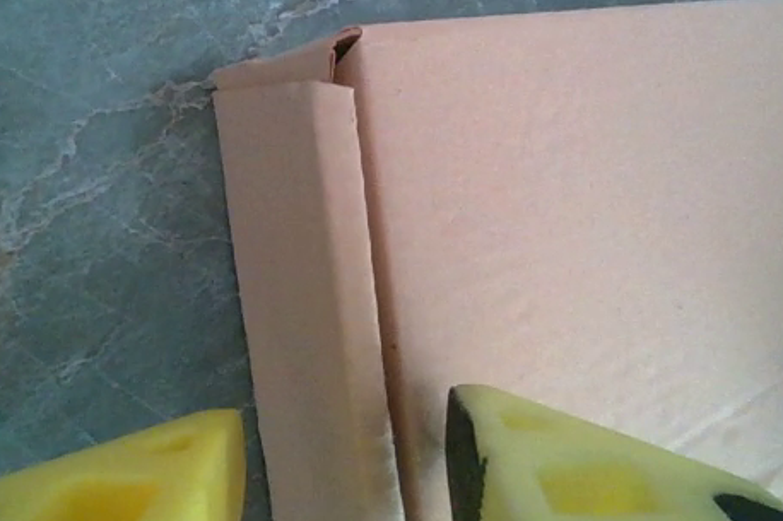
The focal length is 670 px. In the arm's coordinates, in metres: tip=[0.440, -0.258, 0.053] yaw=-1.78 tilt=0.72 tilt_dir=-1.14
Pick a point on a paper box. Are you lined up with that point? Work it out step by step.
Paper box: pixel (585, 212)
Spot straight below the gripper: (341, 419)
Offset right in the image ≈ 0.046 m
Offset up in the image ≈ 0.026 m
Image right, in the arm's axes = (cos(yaw), sin(yaw)) = (cos(-1.78), sin(-1.78)) = (-0.208, -0.978)
Image up, in the arm's axes = (-sin(yaw), cos(yaw)) = (0.978, -0.208)
Move = offset right · image right + offset up · image up = 0.046 · (-0.208, -0.978) + 0.026 · (0.978, -0.208) = (0.016, -0.050) m
Target = tip + move = (0.440, -0.258) + (0.016, -0.050) = (0.456, -0.308) m
Length of the move = √(0.016² + (-0.050)²) = 0.052 m
Lined up (within 0.02 m)? 0.052 ≥ 0.02, so no
